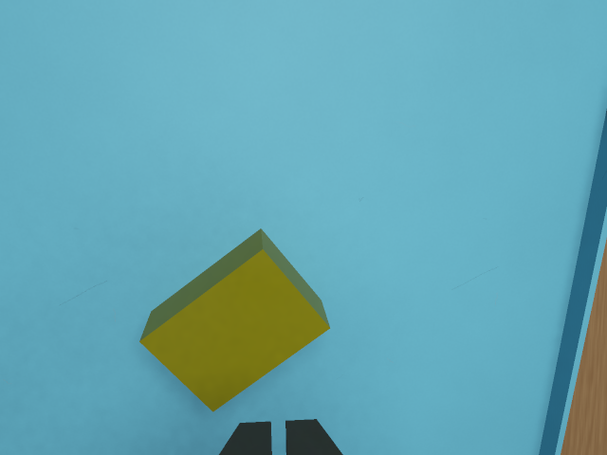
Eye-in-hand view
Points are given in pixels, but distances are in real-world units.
[INFO] point x=585, y=34 / point x=558, y=326 distance: 10 centimetres
[INFO] the tray seen at x=350, y=176 / the block seen at x=235, y=321 distance: 6 centimetres
[INFO] point x=307, y=337 / point x=352, y=219 distance: 4 centimetres
[INFO] point x=532, y=308 / point x=45, y=252 distance: 17 centimetres
[INFO] camera range to the tray seen at x=350, y=176: 16 centimetres
[INFO] point x=352, y=219 z distance from camera: 16 centimetres
[INFO] far object the block seen at x=235, y=321 vs point x=438, y=288: point x=438, y=288
[INFO] point x=585, y=34 camera distance: 15 centimetres
